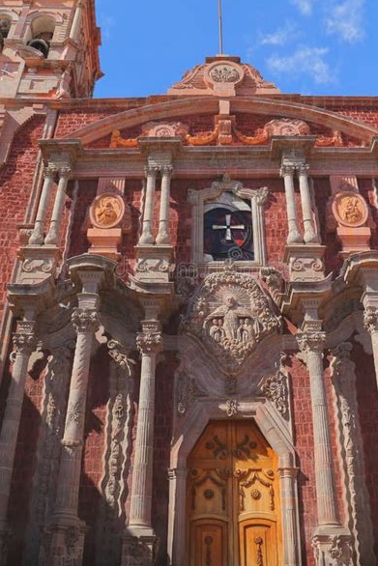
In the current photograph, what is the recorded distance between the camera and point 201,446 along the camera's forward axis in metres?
11.5

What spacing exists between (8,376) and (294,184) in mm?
7268

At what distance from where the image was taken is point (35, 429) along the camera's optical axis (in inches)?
445

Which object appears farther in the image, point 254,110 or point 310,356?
point 254,110

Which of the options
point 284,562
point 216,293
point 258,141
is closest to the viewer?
point 284,562

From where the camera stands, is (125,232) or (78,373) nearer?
(78,373)

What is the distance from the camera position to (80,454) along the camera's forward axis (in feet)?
34.1

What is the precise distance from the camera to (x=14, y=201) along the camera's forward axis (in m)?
14.1

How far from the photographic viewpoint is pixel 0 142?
595 inches

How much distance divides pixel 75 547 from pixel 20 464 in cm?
205

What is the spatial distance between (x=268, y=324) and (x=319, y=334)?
105 cm

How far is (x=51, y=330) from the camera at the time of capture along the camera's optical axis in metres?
12.2

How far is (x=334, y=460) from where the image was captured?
10789mm

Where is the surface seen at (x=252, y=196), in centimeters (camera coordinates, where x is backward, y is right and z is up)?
(-1390, 145, 196)

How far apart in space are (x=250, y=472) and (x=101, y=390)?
3110 millimetres

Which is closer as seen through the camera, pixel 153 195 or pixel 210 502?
pixel 210 502

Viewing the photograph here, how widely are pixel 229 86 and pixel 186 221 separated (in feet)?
14.6

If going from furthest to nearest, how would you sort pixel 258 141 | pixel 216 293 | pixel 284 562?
1. pixel 258 141
2. pixel 216 293
3. pixel 284 562

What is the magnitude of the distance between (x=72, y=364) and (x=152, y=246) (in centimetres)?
280

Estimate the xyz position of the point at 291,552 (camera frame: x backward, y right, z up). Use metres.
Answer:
(-10.10, 1.66, -4.37)

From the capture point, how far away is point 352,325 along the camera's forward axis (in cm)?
1197

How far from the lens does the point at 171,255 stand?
41.4 feet

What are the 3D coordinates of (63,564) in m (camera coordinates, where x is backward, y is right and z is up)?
(-9.43, -1.88, -4.23)
